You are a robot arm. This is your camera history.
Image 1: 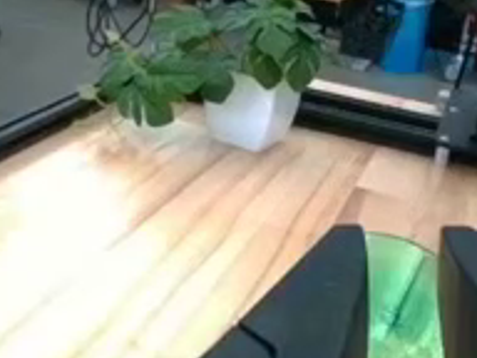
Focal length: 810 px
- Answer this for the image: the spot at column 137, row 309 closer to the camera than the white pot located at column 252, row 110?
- Yep.
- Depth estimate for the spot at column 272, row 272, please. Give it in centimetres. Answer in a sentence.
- The distance between the lens and the spot at column 272, row 272 is 51.1 centimeters.
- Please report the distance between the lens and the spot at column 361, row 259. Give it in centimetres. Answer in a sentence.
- The spot at column 361, row 259 lies at roughly 9.3 centimeters from the camera.
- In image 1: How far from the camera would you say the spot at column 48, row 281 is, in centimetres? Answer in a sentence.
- Relative to the camera, the spot at column 48, row 281 sits at a depth of 47.2 centimeters.
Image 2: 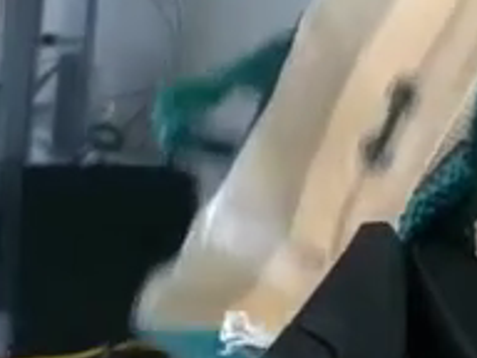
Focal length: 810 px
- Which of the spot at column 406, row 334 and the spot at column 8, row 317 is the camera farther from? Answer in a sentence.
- Measured from the camera, the farther of the spot at column 406, row 334 and the spot at column 8, row 317 is the spot at column 8, row 317.
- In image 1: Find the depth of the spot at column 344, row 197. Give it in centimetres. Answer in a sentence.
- The camera sees the spot at column 344, row 197 at a depth of 63.5 centimeters.
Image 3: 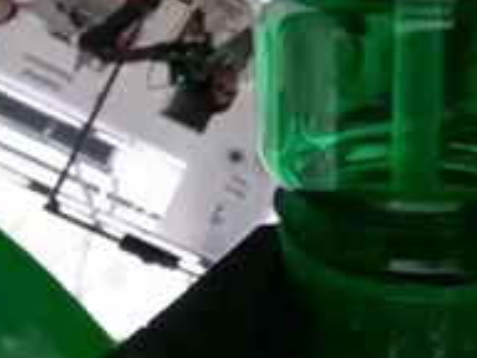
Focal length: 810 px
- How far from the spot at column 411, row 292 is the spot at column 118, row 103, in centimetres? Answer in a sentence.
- Measured in 3D, the distance from the spot at column 118, row 103 to the spot at column 411, row 292 is 469.4 centimeters.
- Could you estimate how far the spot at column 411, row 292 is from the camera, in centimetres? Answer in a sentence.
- The camera is separated from the spot at column 411, row 292 by 8.2 centimeters.
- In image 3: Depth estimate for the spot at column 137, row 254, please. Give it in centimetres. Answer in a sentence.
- By my estimate, the spot at column 137, row 254 is 457.7 centimeters from the camera.
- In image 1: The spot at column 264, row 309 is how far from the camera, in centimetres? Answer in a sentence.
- By my estimate, the spot at column 264, row 309 is 8.1 centimeters from the camera.
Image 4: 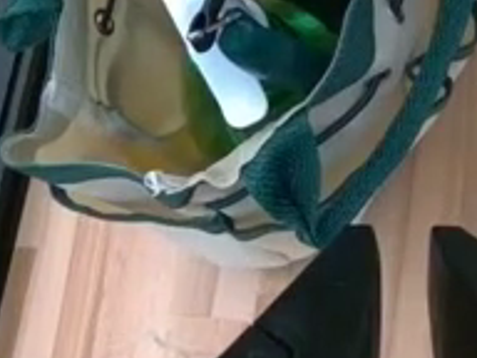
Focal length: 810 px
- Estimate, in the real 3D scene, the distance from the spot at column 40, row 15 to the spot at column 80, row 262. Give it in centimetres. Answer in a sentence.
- The distance separating the spot at column 40, row 15 and the spot at column 80, row 262 is roughly 18.4 centimeters.
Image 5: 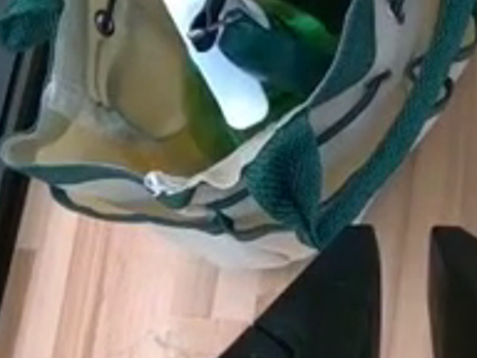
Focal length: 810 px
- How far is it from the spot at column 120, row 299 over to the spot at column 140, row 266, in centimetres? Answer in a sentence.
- Between the spot at column 120, row 299 and the spot at column 140, row 266, the distance is 1.9 centimeters.
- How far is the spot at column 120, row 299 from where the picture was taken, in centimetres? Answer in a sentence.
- The depth of the spot at column 120, row 299 is 41.3 centimeters.
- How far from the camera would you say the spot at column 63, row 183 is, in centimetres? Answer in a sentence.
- The depth of the spot at column 63, row 183 is 25.5 centimeters.
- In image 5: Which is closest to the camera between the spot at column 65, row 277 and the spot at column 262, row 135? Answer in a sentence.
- Between the spot at column 65, row 277 and the spot at column 262, row 135, the one more in the foreground is the spot at column 262, row 135.
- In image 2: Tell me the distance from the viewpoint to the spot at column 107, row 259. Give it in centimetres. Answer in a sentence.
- The spot at column 107, row 259 sits 245.3 centimeters from the camera.
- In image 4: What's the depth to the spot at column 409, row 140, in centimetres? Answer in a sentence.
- The depth of the spot at column 409, row 140 is 24.7 centimeters.
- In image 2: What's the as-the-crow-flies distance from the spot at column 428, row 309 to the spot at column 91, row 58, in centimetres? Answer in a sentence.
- The distance separating the spot at column 428, row 309 and the spot at column 91, row 58 is roughly 314.9 centimeters.
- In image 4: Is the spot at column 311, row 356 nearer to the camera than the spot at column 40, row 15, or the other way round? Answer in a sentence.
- Depth-wise, of the spot at column 40, row 15 and the spot at column 311, row 356, the nearer is the spot at column 311, row 356.
